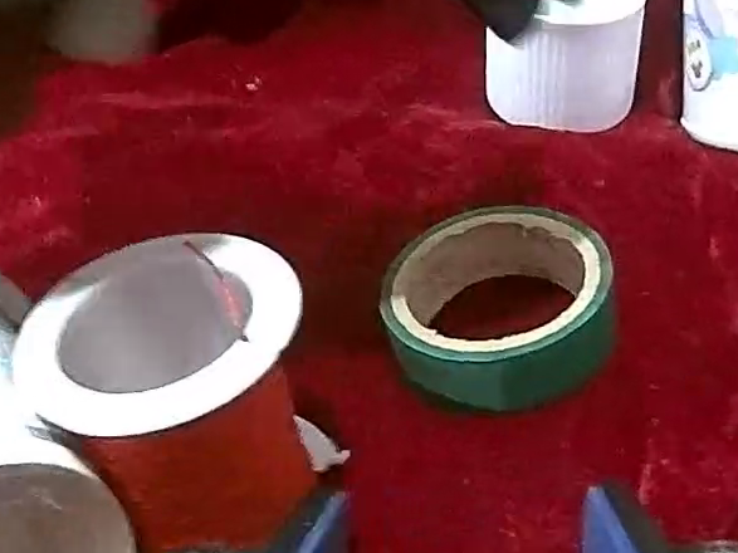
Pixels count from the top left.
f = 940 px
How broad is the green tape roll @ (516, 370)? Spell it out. Five centimetres
